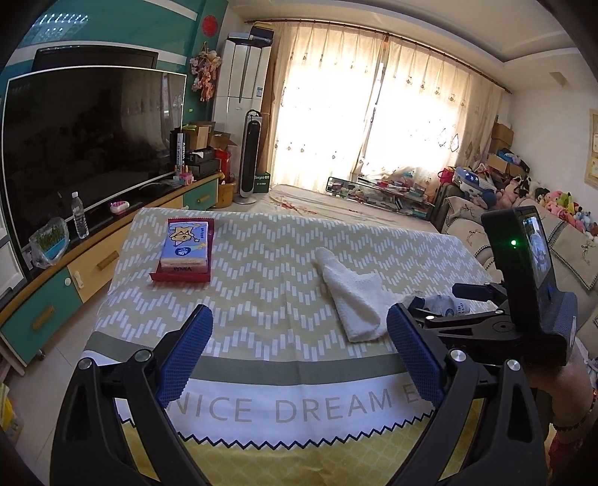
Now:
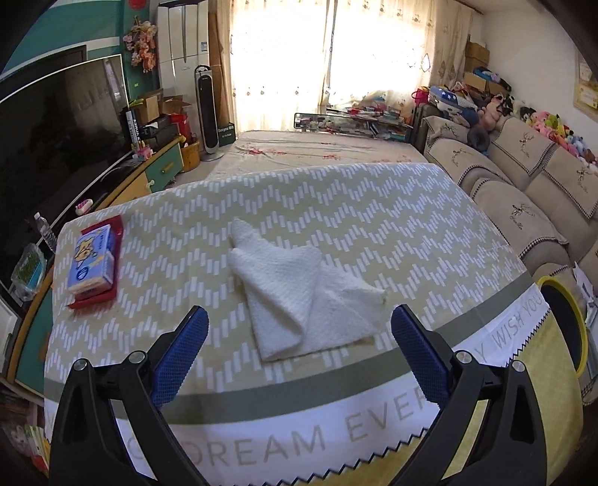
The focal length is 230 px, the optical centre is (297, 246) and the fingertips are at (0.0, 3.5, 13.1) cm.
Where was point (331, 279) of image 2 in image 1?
[386, 298]
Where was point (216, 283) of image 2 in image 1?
[306, 289]
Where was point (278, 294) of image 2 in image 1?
[361, 297]
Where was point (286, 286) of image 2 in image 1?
[364, 294]
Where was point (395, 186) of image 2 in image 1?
[426, 249]
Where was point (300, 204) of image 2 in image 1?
[362, 250]
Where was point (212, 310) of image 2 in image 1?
[305, 305]
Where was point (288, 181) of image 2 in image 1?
[355, 231]
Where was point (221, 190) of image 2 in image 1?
[306, 226]
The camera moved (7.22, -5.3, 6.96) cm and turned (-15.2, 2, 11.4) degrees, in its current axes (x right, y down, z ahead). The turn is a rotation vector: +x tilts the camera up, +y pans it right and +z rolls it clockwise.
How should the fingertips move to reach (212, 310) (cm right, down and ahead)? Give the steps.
Match in image 1: (305, 305)
Lens distortion: too large to triangulate
Estimated depth ≈ 16.6 cm
Right of the camera ≈ -6.6 cm
Down from the camera ≈ 5.0 cm
Offset = (right, down, depth) − fingertips = (-6.6, 5.0, 16.6) − (0.0, 3.5, 13.1) = (-6.6, 1.5, 3.5) cm
If I closed now, would that point be between the fingertips? no
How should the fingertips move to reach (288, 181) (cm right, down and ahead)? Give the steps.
Match in image 1: (355, 231)
Lens distortion: small
Without the rotation = (355, 231) rotated by (15.2, -2, -11.4) degrees = (339, 157)
Parallax in x = 339 − 288 = 51 px
Pixels from centre = 339 − 297 = 42 px
Depth = (focal length × move right − pixels from centre × move ahead) / parallax = (230 × 7.22 − 42 × 6.96) / 51 = (1660.6 − 292.32) / 51 = 1368.28 / 51 = 26.8 cm
Right of the camera ≈ -1.0 cm
Down from the camera ≈ -7.8 cm
Offset = (right, down, depth) − fingertips = (-1.0, -7.8, 26.8) − (0.0, 3.5, 13.1) = (-1.0, -11.3, 13.7) cm
If I closed now, would that point be between the fingertips? no
